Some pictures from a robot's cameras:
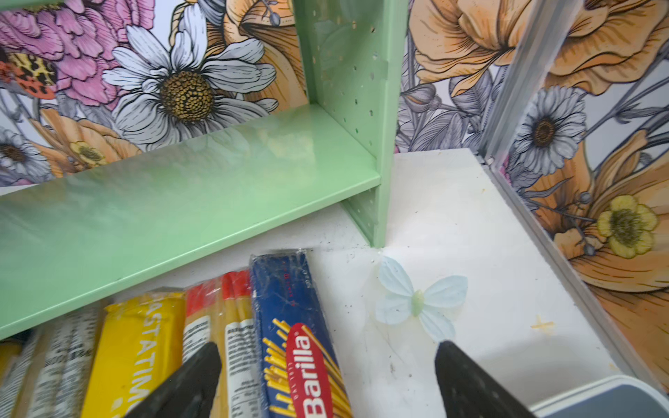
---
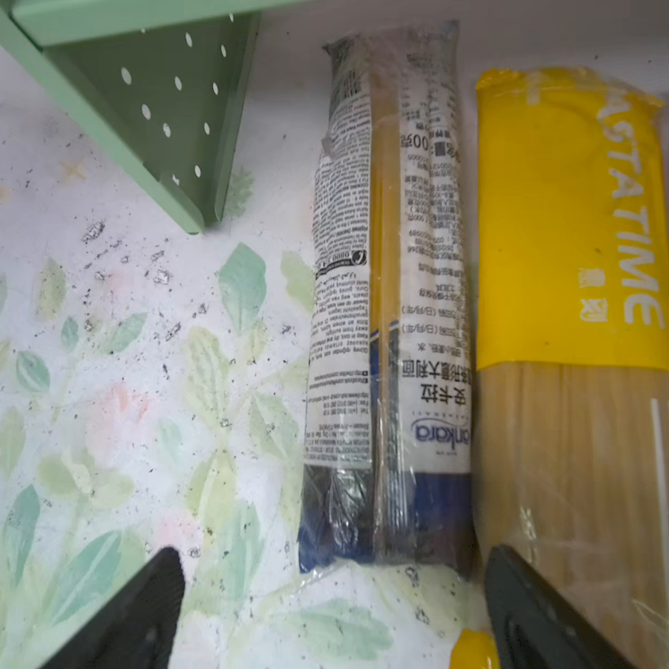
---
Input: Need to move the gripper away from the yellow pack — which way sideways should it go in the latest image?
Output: left
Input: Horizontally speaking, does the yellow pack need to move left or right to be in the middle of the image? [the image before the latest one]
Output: right
